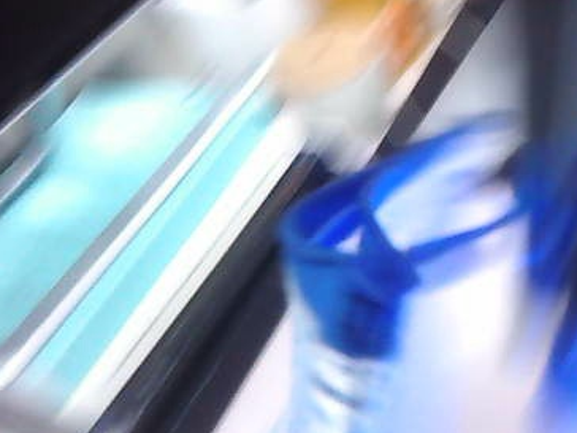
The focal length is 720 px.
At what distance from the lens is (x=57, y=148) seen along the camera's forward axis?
56.1cm

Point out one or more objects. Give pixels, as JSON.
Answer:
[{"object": "blue zipper", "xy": [336, 298]}]

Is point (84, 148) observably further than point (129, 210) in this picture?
Yes

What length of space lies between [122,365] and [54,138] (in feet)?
0.73

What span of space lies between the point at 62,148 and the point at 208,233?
0.498 feet

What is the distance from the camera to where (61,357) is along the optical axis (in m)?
0.40

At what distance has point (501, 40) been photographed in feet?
2.00

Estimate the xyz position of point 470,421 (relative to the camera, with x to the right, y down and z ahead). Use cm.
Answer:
(9.8, 11.1, 38.6)

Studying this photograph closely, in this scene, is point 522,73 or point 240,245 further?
point 240,245

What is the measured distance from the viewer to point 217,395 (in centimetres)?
44.8

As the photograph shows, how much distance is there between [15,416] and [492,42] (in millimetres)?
460

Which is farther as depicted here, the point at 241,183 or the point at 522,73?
the point at 241,183

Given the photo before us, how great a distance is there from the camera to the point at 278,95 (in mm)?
588

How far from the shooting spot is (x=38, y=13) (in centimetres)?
44.4

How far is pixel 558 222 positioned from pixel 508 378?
32.6cm

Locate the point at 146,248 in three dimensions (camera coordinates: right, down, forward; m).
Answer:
(-0.084, 0.019, 0.448)

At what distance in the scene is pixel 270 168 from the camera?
20.55 inches

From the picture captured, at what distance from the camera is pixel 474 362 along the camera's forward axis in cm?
41.2
